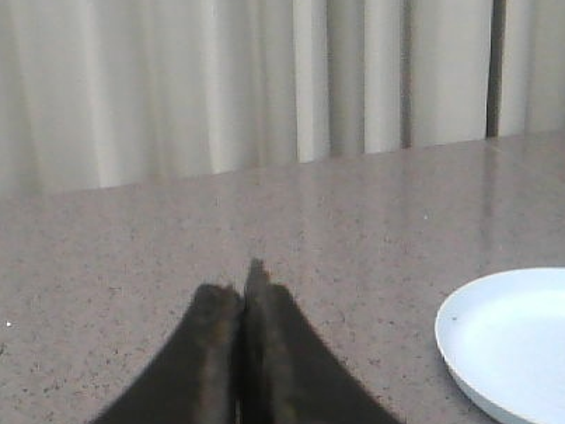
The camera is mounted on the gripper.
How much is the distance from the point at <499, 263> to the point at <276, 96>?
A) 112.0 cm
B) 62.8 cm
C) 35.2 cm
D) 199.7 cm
C
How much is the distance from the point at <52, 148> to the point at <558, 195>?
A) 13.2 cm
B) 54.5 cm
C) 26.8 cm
B
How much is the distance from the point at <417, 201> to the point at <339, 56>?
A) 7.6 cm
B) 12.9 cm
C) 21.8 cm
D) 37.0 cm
C
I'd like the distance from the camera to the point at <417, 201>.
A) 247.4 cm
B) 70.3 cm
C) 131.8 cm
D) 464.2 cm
B
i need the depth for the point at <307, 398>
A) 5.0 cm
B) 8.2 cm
B
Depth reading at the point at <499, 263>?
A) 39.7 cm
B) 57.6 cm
B
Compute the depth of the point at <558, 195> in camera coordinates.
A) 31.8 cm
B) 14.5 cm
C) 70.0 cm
C
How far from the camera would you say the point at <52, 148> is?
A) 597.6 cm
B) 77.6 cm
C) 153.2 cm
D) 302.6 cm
B
